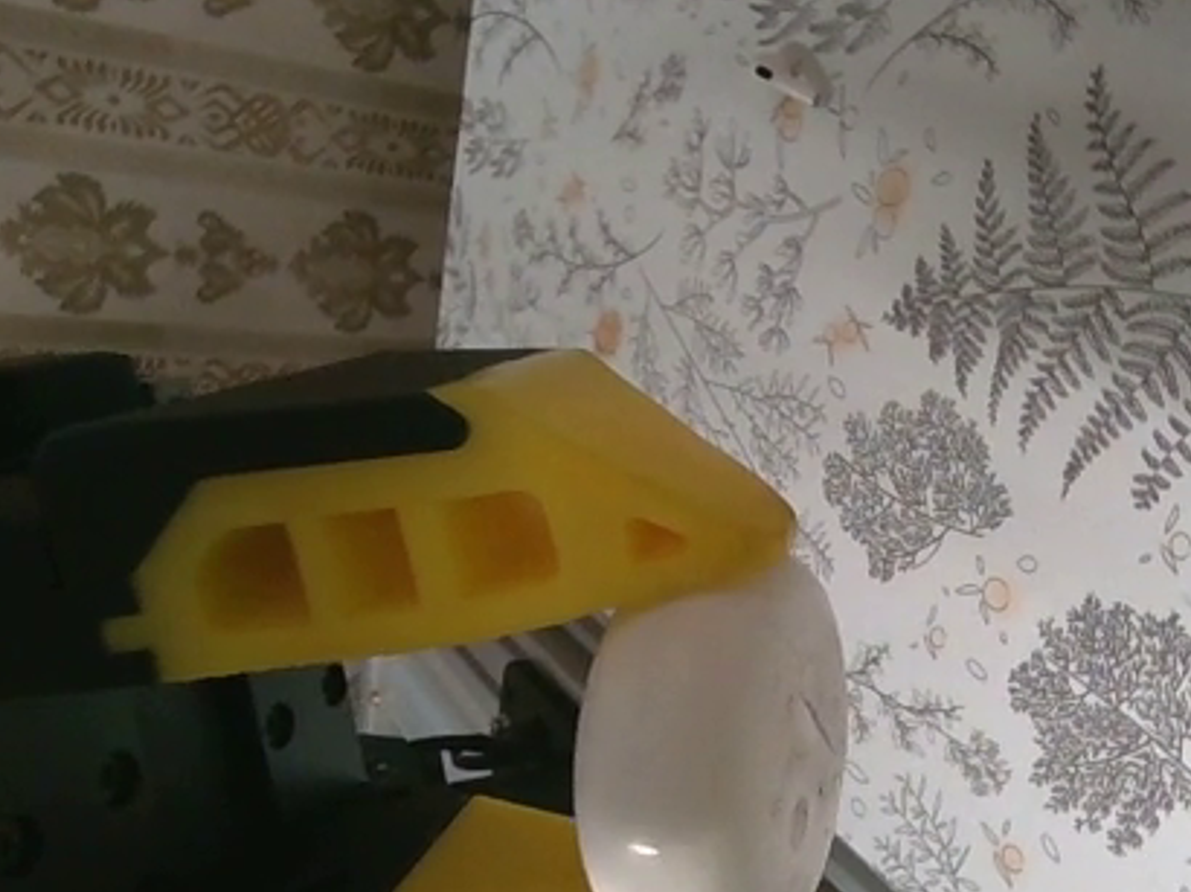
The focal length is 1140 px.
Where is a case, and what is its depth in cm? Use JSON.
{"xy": [713, 777], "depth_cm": 11.0}
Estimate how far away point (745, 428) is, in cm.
39.2
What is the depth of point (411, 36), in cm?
60.9
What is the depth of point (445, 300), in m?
0.595
